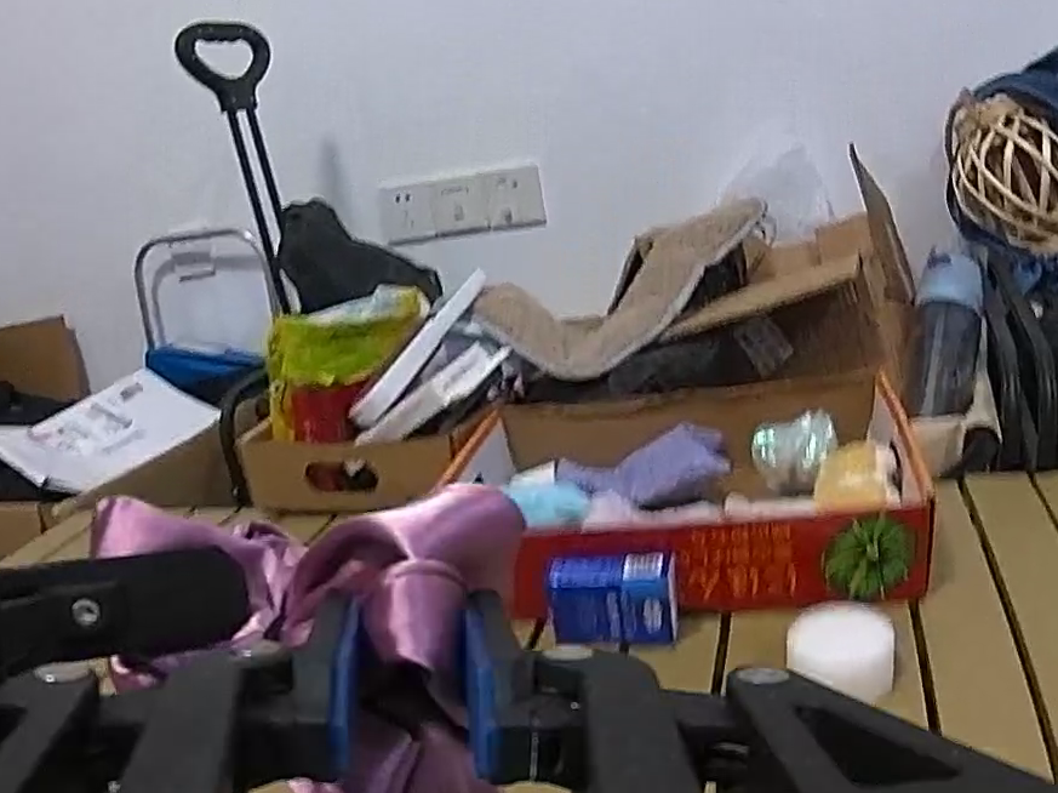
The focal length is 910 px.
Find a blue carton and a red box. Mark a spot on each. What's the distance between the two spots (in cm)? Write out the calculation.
Blue carton: pixel (611, 598), depth ≈ 49.7 cm
Red box: pixel (772, 560), depth ≈ 48.6 cm
Gap in the image plane ≈ 9.6 cm
Depth gap = 49.7 - 48.6 = 1.1 cm
Distance = √(gap in the image plane² + depth gap²) = √(9.6² + 1.1²) = 9.7 cm
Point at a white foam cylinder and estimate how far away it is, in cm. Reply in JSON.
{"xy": [840, 643], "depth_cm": 40.7}
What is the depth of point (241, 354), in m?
1.49
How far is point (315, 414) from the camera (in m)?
0.79
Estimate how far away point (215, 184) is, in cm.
144.7
